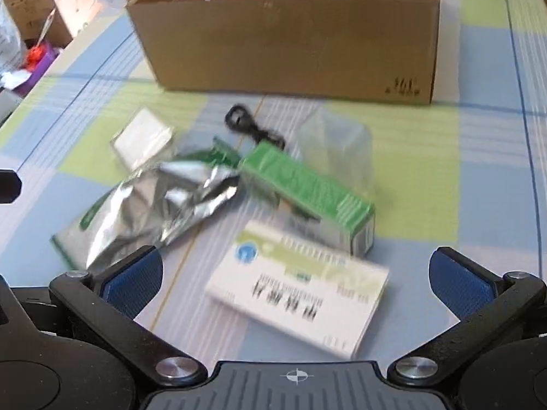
[request] Can you estimate how wide the white packet at (142, 137) actually is (mm)? Roughly is fine.
[reply] 59 mm
[request] Looking at this photo, is the white packet at (142, 137) or the white medicine box at (298, 298) farther from where the picture was taken?
[reply] the white packet
[request] Which is more close to camera, the open cardboard box at (298, 42) or the green carton at (309, 192)?
[reply] the green carton
